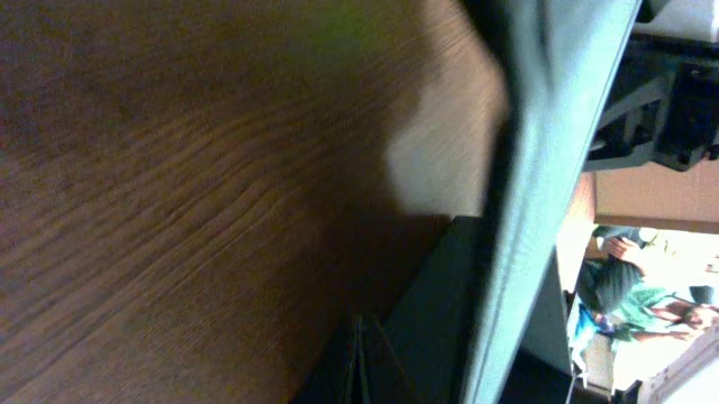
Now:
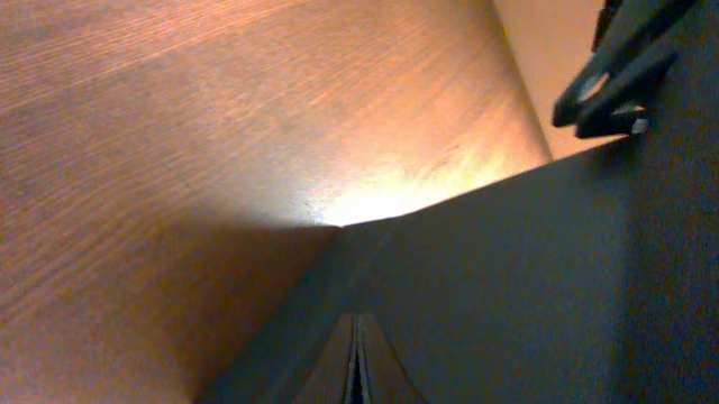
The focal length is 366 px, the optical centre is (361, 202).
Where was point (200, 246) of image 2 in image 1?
[328, 229]
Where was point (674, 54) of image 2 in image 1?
out of view
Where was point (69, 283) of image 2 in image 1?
[175, 275]
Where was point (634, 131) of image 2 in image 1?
moved
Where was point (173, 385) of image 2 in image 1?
out of view
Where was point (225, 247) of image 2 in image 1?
[352, 233]
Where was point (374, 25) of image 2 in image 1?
out of view
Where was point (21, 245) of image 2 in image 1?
[116, 208]
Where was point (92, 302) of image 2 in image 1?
[202, 305]
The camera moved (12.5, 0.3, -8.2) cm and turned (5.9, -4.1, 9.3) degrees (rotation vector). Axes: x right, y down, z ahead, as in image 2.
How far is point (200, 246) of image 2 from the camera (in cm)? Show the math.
Match in image 1: (328, 229)
Lens distortion: small
Without the rotation = (328, 229) rotated by (-5.9, 4.1, -9.3) degrees = (362, 270)
Parallax in x = 362 - 200 = 162 px
Pixels from centre = 362 - 361 = 1 px
Depth = (focal length * move right - pixels from centre * move ahead) / parallax = (366 * 12.5 - 1 * (-8.2)) / 162 = (4575 - (-8.2)) / 162 = 4583.2 / 162 = 28.3 cm
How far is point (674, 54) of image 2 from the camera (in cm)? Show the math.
Match in image 1: out of view, so can't triangulate
Estimated depth ≈ 16.3 cm
